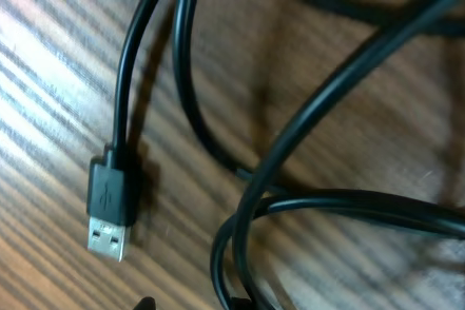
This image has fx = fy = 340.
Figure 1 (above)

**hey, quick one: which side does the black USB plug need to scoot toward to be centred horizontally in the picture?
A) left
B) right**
B

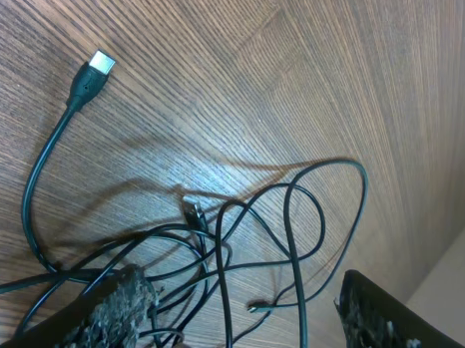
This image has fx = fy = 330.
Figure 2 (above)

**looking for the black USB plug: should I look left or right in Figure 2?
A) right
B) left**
B

